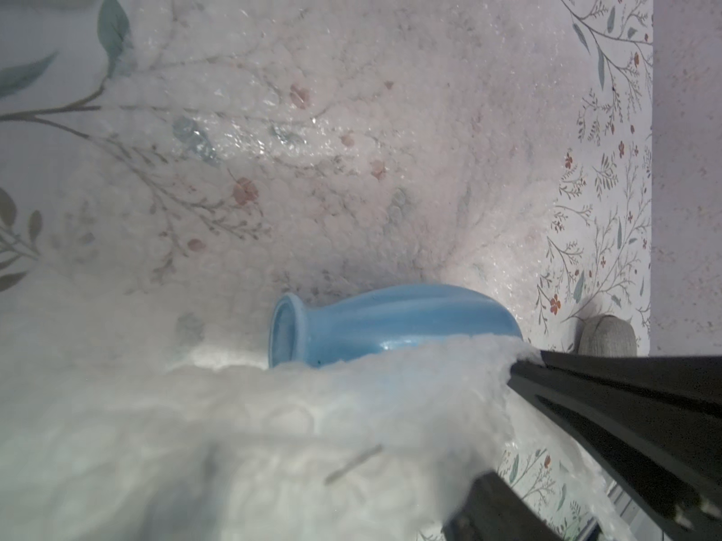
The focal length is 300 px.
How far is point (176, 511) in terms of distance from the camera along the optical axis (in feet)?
0.205

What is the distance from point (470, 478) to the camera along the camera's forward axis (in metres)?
0.073

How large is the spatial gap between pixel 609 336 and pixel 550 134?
0.606 ft

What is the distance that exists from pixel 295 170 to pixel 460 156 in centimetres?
11.9

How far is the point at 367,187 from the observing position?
6.51 inches

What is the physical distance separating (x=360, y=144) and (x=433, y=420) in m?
0.128

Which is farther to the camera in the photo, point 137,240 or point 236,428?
point 137,240

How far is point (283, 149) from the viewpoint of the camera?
5.44 inches

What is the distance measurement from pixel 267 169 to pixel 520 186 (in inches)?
8.00

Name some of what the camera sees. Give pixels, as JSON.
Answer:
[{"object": "light blue ribbed vase", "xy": [396, 322]}]

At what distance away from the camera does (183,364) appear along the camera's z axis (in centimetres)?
12.0

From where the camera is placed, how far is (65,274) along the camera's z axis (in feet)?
0.321

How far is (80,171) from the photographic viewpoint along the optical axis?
3.89 inches

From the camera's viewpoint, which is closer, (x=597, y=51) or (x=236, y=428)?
(x=236, y=428)

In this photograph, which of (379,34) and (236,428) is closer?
(236,428)

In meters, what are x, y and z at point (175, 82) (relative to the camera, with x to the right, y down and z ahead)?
(-0.073, -0.069, 0.113)

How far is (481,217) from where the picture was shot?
0.222m

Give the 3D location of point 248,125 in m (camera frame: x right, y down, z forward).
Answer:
(-0.050, -0.060, 0.129)
